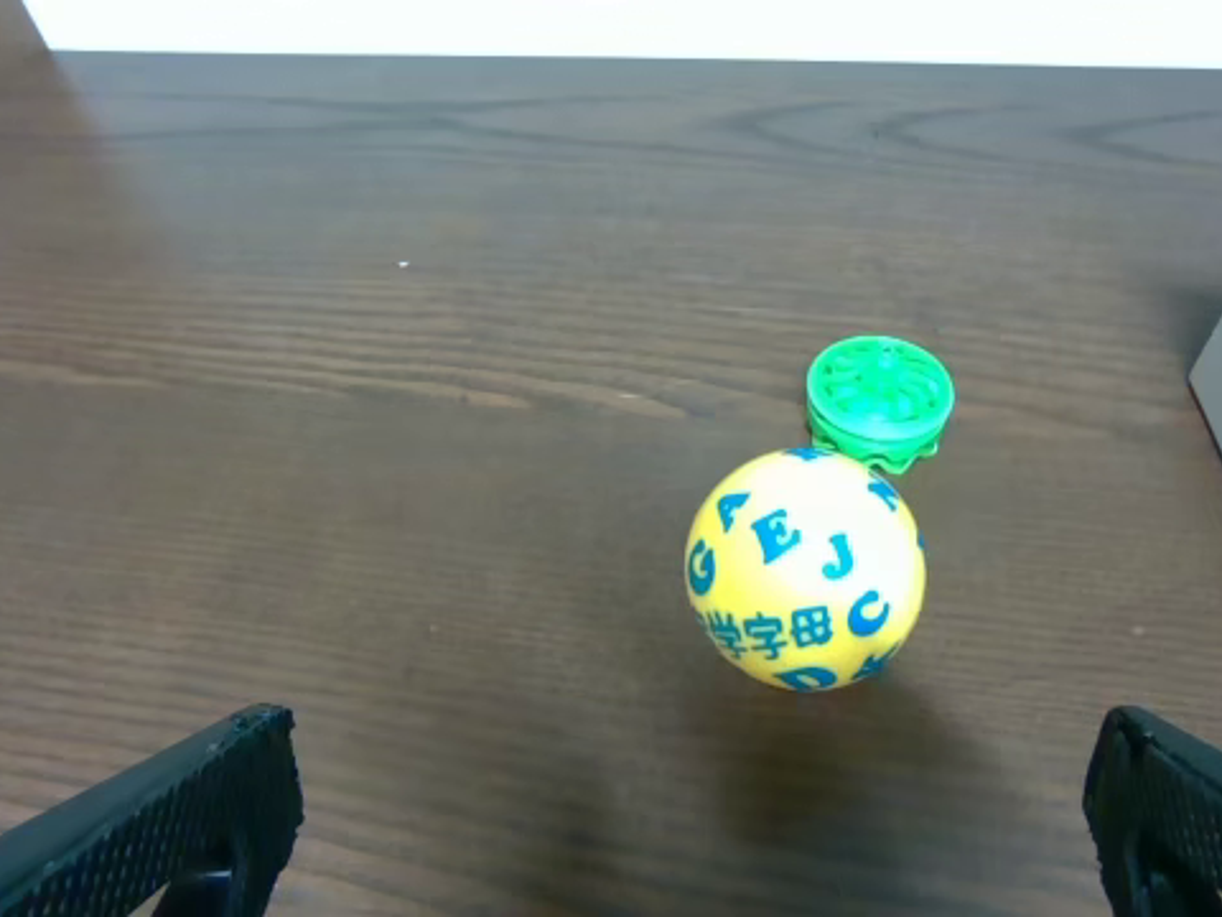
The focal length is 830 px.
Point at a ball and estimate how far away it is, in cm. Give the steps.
Pixel: (803, 543)
Endpoints: (704, 502), (905, 636)
Size in the image = √((905 − 704)² + (636 − 502)²) = 242 px
True size ≈ 6.1 cm
Distance = focal length × true size / size in the image = 830 × 6.1 / 242 = 20.9 cm
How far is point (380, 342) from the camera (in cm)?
35.5
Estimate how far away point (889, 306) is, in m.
0.363
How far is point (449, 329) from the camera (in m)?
0.359
